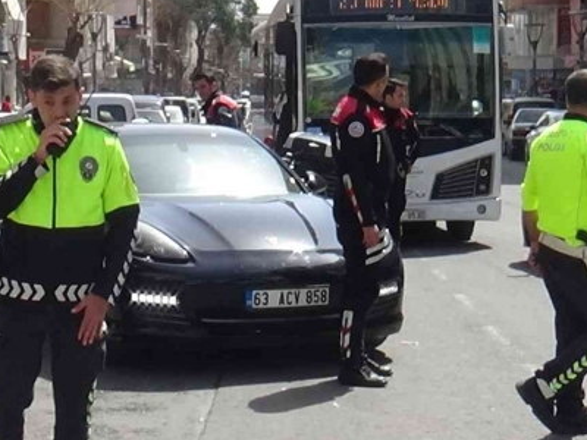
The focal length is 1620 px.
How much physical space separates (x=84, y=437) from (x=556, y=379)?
277 centimetres

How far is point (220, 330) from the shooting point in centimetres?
960

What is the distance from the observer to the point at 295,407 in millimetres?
8844

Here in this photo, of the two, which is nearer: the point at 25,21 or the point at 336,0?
the point at 336,0

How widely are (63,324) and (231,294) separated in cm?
371

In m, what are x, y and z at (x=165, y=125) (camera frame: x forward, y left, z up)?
(12.16, 0.97, 0.71)

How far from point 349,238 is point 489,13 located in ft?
31.9

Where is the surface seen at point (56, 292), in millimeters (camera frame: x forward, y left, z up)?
(5841, 859, -263)

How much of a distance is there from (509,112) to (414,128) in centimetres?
4191

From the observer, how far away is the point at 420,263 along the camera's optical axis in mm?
16591

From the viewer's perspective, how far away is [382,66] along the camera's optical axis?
9.21 m

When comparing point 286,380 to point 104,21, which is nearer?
point 286,380

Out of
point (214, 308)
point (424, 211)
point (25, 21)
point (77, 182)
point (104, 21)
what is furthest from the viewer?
point (104, 21)

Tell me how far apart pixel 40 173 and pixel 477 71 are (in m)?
13.1

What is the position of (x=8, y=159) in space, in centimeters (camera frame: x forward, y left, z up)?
(583, 103, 22)

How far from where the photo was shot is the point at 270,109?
75.0ft

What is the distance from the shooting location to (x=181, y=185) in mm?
11147

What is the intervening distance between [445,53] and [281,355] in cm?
855

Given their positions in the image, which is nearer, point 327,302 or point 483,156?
point 327,302

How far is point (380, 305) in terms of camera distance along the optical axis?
10.1 meters

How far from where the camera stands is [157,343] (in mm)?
9721

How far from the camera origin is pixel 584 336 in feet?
25.8

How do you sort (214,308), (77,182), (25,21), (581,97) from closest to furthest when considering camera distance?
(77,182)
(581,97)
(214,308)
(25,21)
